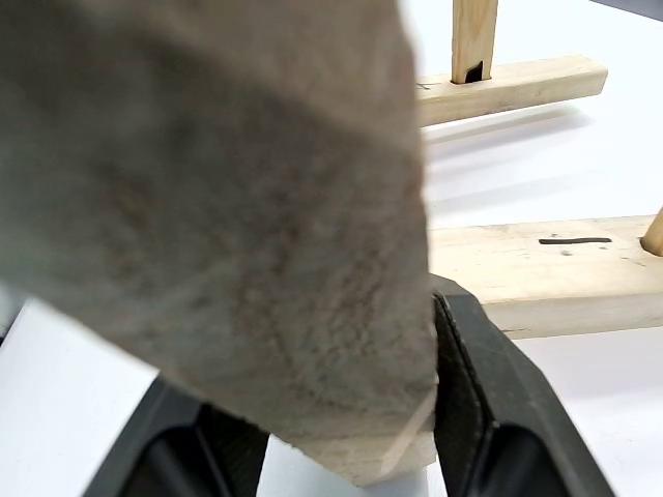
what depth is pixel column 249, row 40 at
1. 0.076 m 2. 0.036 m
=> 2. 0.036 m
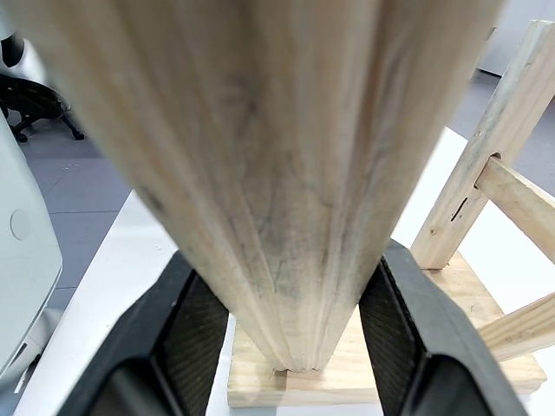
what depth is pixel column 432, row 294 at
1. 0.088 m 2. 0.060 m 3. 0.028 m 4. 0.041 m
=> 2. 0.060 m
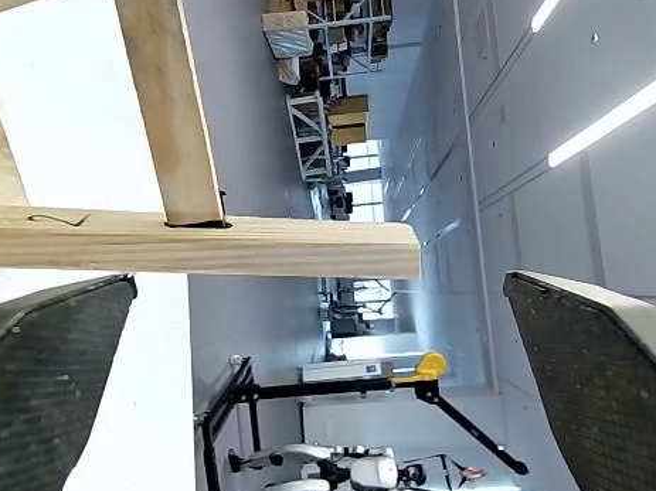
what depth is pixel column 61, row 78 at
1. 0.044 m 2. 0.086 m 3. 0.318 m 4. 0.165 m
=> 3. 0.318 m
